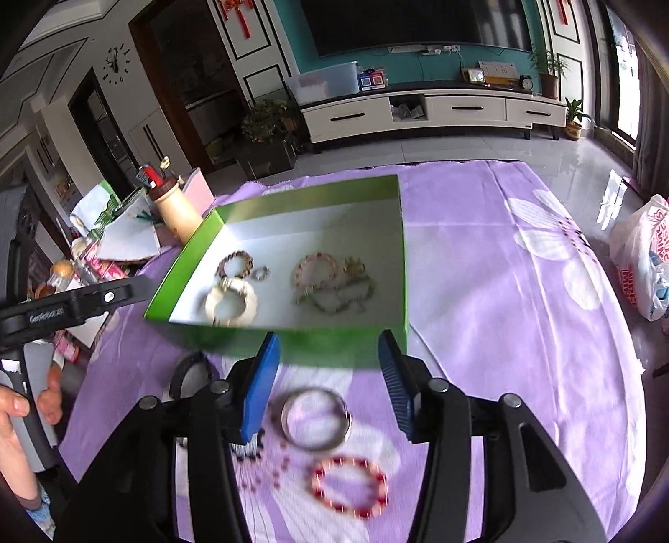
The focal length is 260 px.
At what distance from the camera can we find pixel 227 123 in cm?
297.4

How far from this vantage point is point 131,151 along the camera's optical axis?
214.5cm

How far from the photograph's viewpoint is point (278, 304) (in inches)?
11.50

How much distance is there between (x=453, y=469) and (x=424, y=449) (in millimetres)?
149

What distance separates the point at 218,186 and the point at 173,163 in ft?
3.126

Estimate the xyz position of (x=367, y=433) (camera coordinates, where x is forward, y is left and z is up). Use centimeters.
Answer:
(17.5, -2.9, -12.9)

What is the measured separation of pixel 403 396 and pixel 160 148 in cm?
311.9

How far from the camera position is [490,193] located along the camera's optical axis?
0.330m

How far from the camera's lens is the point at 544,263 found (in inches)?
8.77

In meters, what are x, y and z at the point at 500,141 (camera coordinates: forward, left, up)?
(1.339, -1.189, 0.911)

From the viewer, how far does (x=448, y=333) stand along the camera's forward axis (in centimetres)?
21.4

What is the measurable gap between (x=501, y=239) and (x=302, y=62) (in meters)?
2.014

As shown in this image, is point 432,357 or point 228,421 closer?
point 228,421

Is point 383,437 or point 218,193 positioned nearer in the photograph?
point 383,437

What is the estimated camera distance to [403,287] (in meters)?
0.172

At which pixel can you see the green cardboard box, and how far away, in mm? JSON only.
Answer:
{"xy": [343, 347], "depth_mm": 180}

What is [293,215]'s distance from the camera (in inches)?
13.92

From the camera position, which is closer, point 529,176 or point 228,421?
point 228,421
